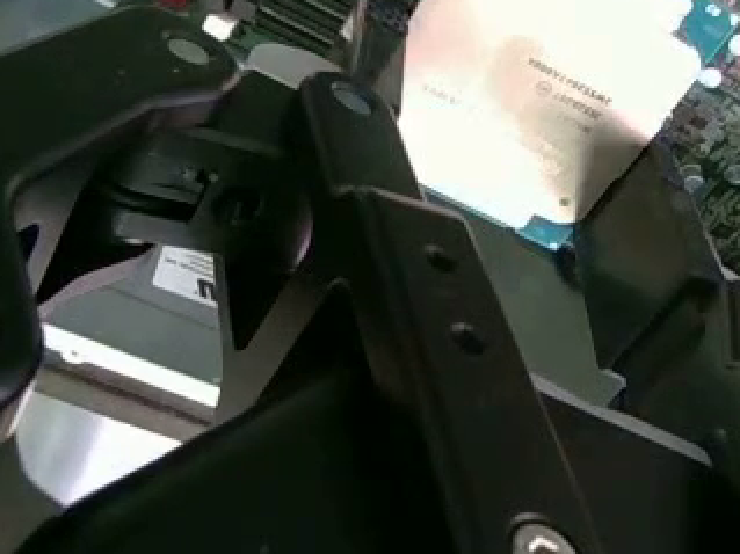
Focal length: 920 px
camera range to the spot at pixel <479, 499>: 6.6cm
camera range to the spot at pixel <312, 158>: 10.1cm
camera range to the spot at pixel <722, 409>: 10.2cm
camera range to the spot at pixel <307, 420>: 7.7cm
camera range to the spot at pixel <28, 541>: 6.5cm
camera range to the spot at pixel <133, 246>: 10.9cm
